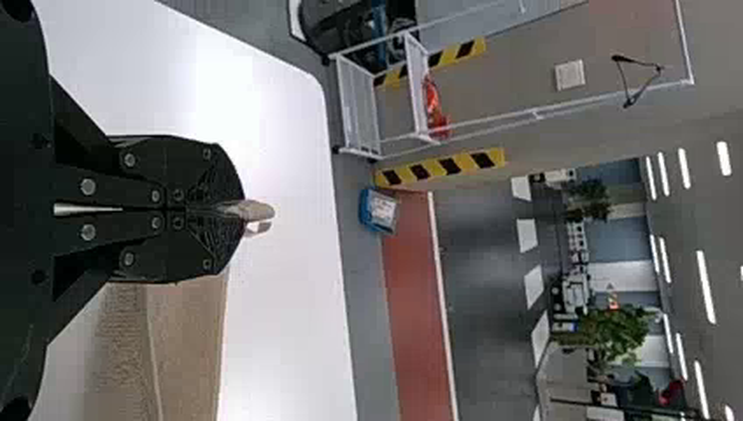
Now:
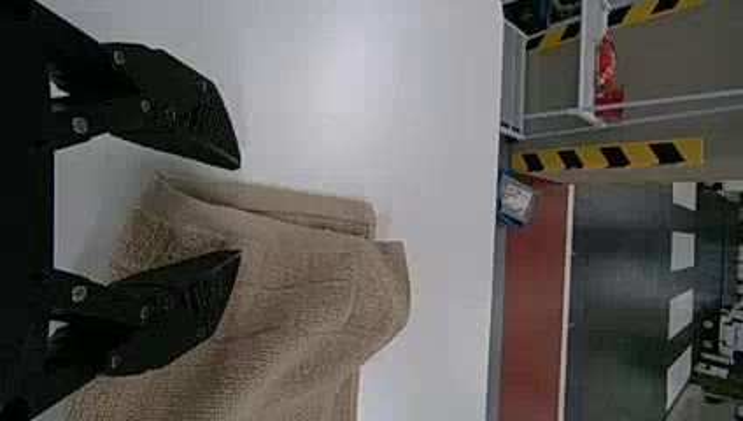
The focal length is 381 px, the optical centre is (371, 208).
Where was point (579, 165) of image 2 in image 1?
[426, 176]
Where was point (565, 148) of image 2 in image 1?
[414, 163]
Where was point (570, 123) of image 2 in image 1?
[413, 144]
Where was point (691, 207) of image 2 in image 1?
[527, 198]
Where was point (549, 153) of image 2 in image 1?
[403, 169]
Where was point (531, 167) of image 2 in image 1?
[391, 181]
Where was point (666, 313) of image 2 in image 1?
[523, 288]
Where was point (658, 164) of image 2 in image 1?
[479, 168]
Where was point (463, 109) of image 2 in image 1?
[303, 156]
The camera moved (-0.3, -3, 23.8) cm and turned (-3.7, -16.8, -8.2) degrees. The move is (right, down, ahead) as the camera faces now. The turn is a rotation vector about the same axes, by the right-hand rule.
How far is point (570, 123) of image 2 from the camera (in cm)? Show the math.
Match in image 1: (413, 144)
Lens distortion: small
Without the rotation = (413, 144) rotated by (3.7, 16.8, 8.2) degrees = (546, 128)
Shift in x = 546 - 570 = -24 px
Pixels from centre = 546 - 371 = 175 px
Depth = (focal length · move right - pixels from centre · move ahead) / shift = (381 · (-0.3) - 175 · 23.8) / (-24) = (-114.3 - 4165) / (-24) = -4279.3 / (-24) = 178.3 cm
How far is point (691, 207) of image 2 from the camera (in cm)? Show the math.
Match in image 1: (527, 198)
Lens distortion: small
Without the rotation = (527, 198) rotated by (3.7, 16.8, 8.2) degrees = (682, 205)
Shift in x = 682 - 691 = -9 px, too small to triangulate
Depth ≈ 603.3 cm
